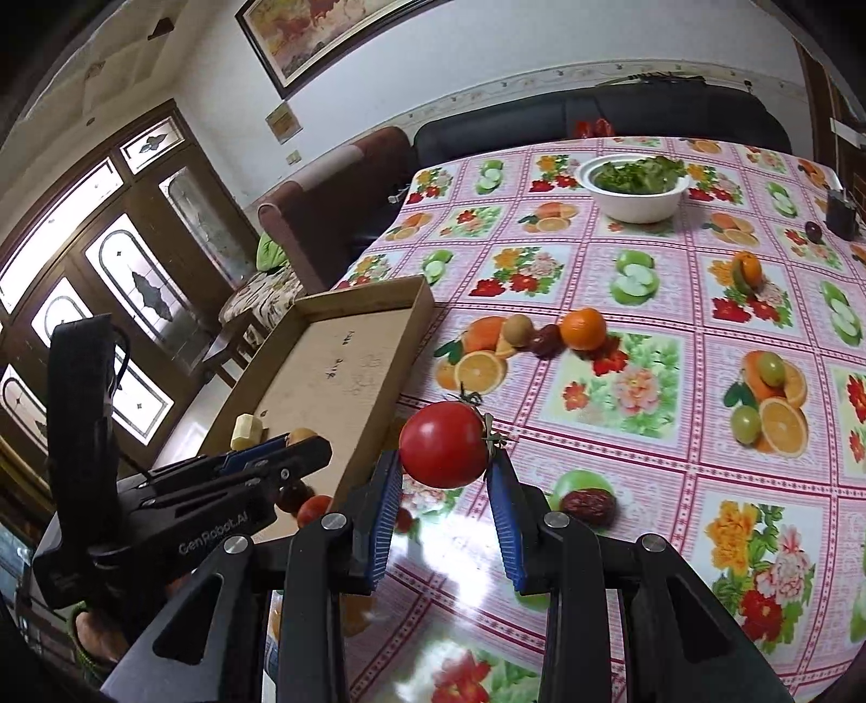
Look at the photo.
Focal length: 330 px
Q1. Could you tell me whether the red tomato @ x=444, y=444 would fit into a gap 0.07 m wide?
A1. Yep

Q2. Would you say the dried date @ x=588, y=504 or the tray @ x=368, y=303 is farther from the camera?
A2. The tray

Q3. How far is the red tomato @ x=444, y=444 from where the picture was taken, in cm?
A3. 11.0 cm

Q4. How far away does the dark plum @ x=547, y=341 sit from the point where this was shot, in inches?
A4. 9.8 in

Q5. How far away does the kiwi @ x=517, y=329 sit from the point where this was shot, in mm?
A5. 261 mm

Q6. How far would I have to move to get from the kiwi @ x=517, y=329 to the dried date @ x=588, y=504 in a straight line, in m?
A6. 0.150 m

